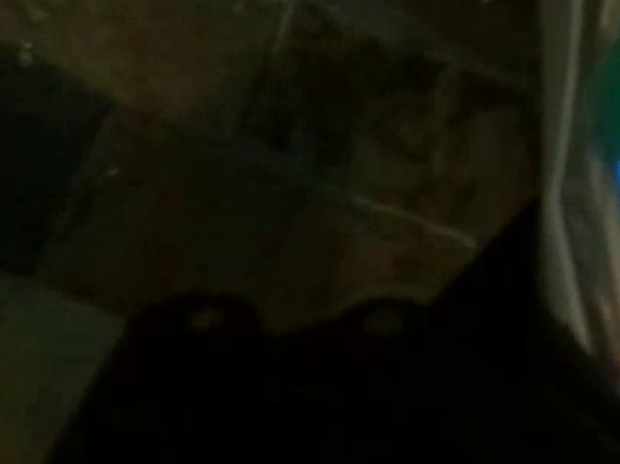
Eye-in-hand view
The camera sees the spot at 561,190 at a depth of 5 in.
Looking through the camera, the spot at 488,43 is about 13 in away.
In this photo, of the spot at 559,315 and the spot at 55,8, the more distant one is the spot at 55,8.
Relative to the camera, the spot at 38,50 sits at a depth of 12 in.
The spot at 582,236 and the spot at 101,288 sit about 7 in from each other.
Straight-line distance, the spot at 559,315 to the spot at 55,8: 8 in.
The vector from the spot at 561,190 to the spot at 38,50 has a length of 8 in.
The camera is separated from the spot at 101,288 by 11 in.
